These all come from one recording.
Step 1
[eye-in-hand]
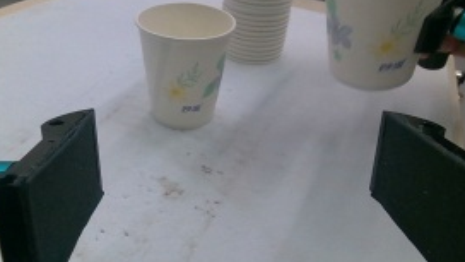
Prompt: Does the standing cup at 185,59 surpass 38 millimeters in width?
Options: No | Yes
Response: Yes

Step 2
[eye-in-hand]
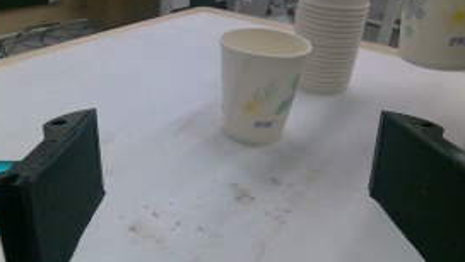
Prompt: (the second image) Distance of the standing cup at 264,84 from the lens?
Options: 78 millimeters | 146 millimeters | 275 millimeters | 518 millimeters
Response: 275 millimeters

